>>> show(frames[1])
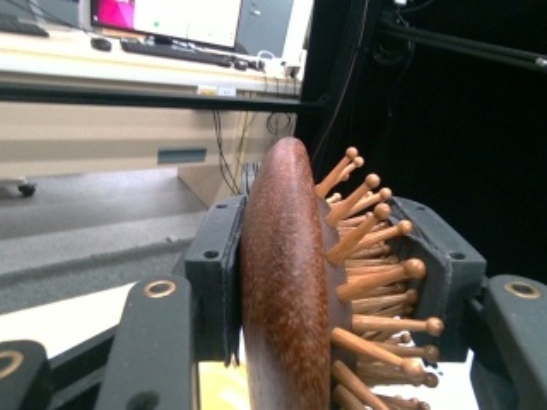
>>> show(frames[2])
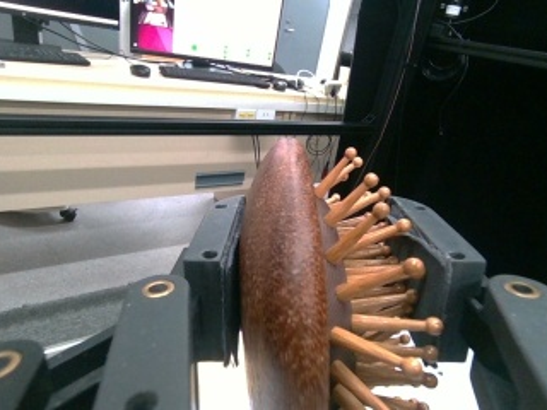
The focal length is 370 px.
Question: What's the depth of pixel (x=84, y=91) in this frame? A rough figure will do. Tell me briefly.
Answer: Approximately 109cm.

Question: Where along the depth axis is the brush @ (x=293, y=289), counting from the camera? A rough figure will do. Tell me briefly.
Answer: 7cm from the camera.

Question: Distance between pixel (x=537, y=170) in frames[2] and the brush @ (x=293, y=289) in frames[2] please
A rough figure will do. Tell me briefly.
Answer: About 128cm.

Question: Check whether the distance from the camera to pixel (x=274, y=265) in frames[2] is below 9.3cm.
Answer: Yes

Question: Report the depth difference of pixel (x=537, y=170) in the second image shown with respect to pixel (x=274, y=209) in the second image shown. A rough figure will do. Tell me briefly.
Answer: By about 100cm.

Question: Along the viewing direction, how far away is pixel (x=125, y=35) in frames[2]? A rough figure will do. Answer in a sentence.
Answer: The depth is 141cm.

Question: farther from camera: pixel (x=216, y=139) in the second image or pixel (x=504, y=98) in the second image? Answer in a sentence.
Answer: That's pixel (x=216, y=139) in the second image.

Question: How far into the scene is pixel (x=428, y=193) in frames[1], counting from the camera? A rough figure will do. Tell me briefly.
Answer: 137cm, roughly.

